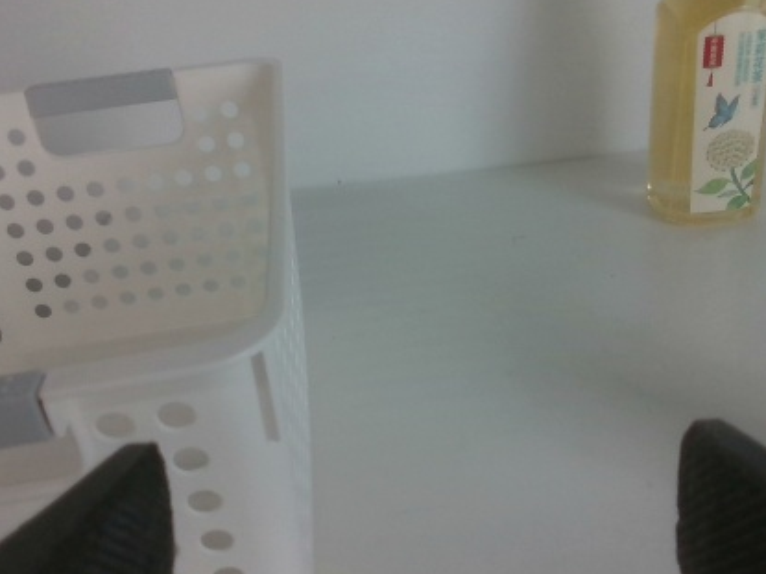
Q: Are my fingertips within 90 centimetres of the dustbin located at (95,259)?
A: yes
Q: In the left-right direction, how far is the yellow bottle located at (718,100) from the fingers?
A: 16.9 centimetres right or so.
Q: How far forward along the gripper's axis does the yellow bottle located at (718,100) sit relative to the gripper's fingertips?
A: About 36.2 centimetres.
